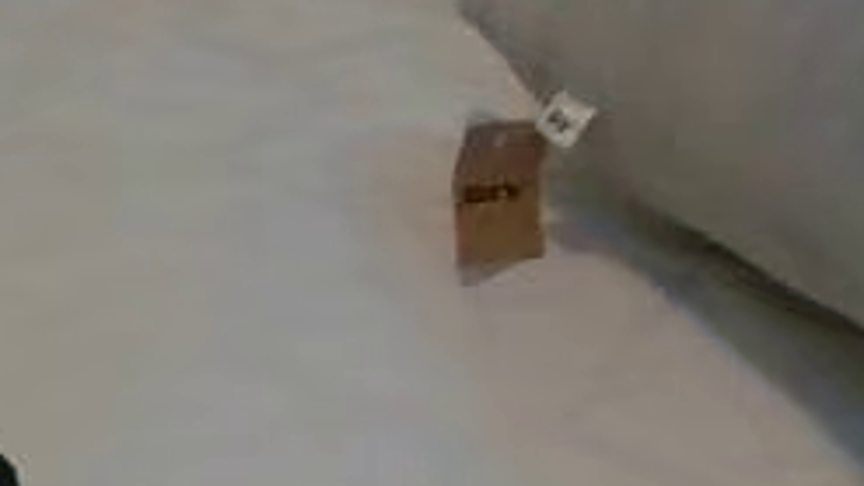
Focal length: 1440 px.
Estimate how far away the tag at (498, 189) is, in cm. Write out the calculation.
Real span: about 4.8 cm
Edge pixels: (498, 124), (498, 267)
Apparent span = 267 - 124 = 143 px
Distance = focal length * real span / apparent span = 1440 * 4.8 / 143 = 48.3 cm
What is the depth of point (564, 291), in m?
0.470
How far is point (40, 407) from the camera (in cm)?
45.4
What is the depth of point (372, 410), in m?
0.435
